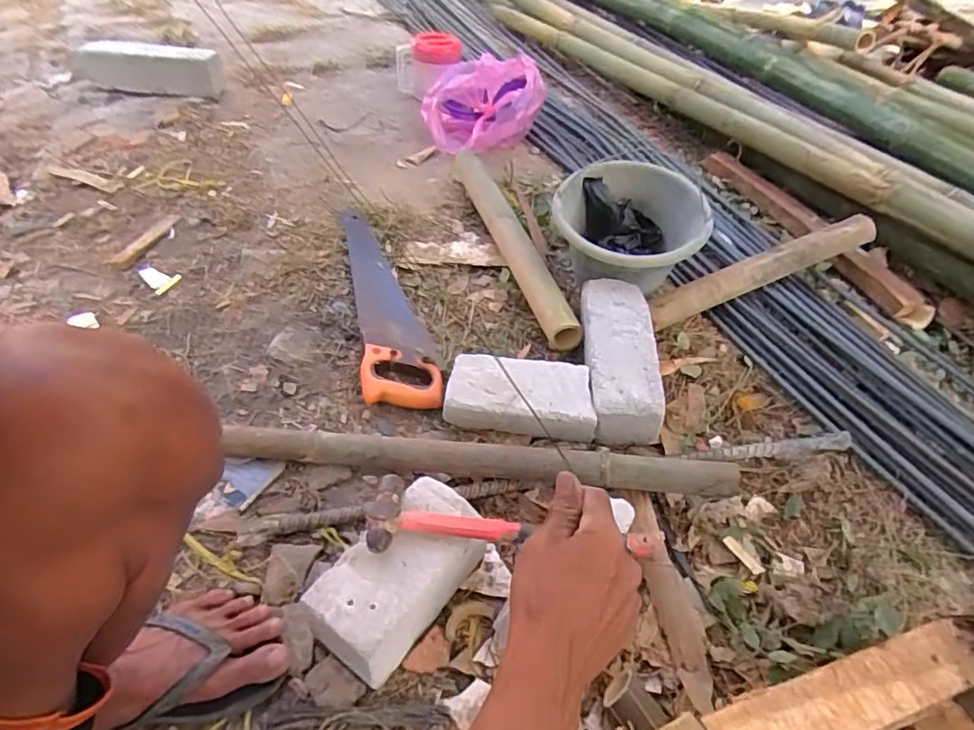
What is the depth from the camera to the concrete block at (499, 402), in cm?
83.2
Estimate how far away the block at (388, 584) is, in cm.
63.5
